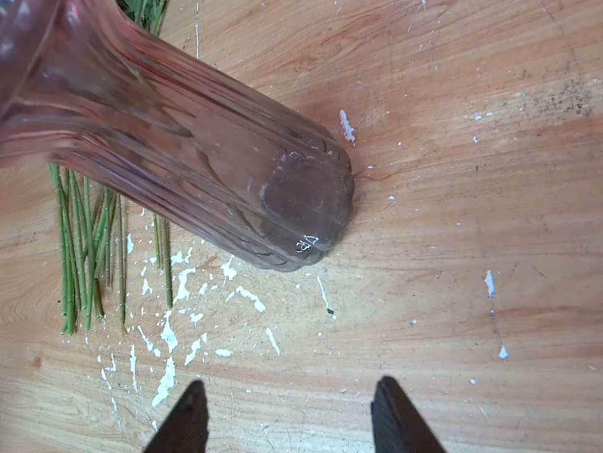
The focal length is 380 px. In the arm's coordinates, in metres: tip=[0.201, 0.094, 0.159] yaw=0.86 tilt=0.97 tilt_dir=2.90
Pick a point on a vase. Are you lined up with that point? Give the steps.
Vase: at (128, 120)
Where the gripper would land, going straight down: (433, 361)
Error right in the picture ~ -0.060 m
Error up in the picture ~ 0.085 m
Picture right, in the arm's axes = (cos(yaw), sin(yaw)) = (cos(0.86), sin(0.86)) = (0.652, 0.758)
Picture up, in the arm's axes = (-sin(yaw), cos(yaw)) = (-0.758, 0.652)
Move = error right * picture right + error up * picture up = -0.060 * (0.652, 0.758) + 0.085 * (-0.758, 0.652) = (-0.104, 0.010) m
Goal = tip + move = (0.201, 0.094) + (-0.104, 0.010) = (0.097, 0.104) m
Distance to move = sqrt((-0.104)**2 + 0.010**2) = 0.104 m
Lined up (within 0.02 m)? 0.104 >= 0.02, so no
